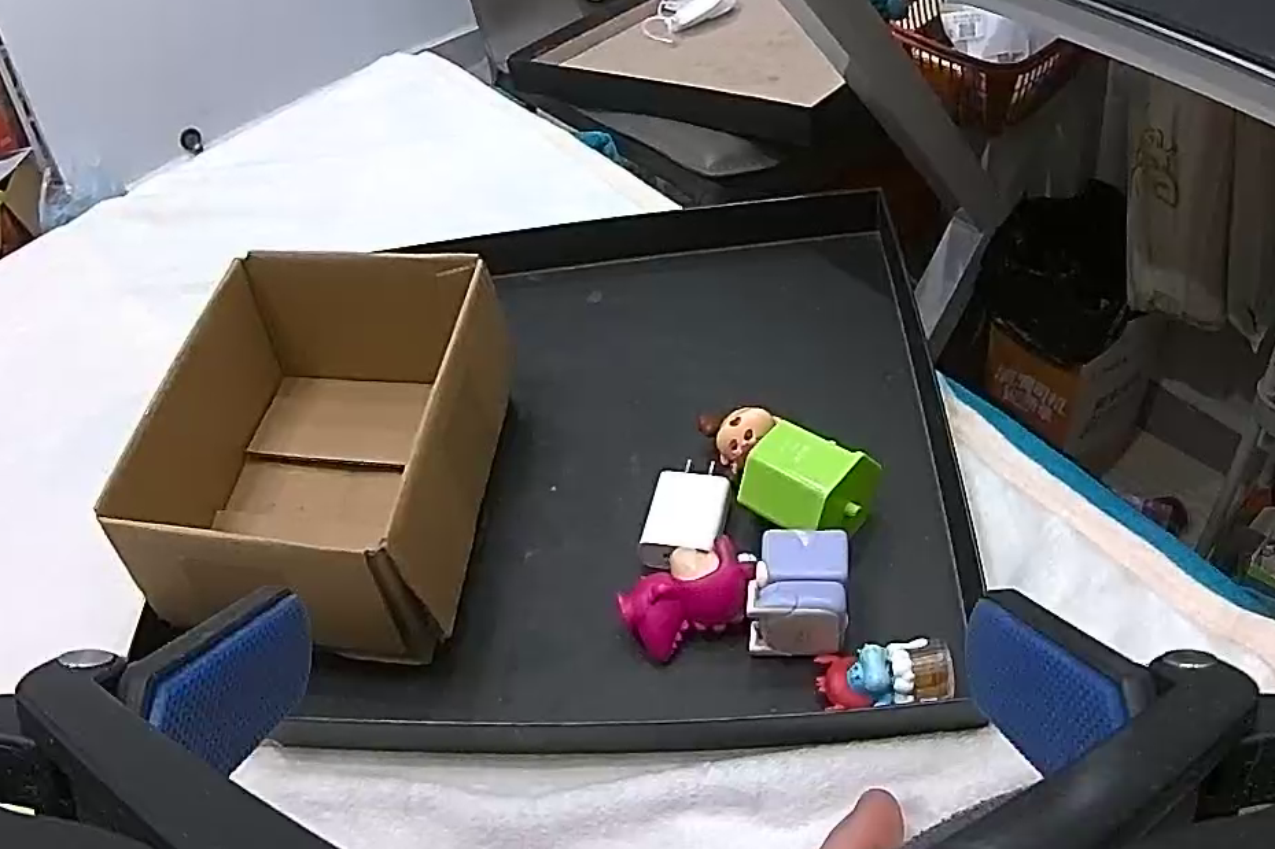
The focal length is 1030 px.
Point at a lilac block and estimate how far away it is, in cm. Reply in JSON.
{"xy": [799, 591], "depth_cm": 43.4}
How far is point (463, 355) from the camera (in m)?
0.51
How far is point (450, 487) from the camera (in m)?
0.48
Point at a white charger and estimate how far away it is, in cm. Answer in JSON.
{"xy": [686, 516], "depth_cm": 50.0}
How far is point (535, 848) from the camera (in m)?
0.40
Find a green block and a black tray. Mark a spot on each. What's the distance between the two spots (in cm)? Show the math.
Green block: at (803, 475), depth ≈ 47.3 cm
Black tray: at (714, 283), depth ≈ 65.1 cm
Difference across the image ≈ 10.6 cm
Depth difference = 65.1 - 47.3 = 17.8 cm
Total distance = √(difference across the image² + depth difference²) = √(10.6² + 17.8²) = 20.7 cm
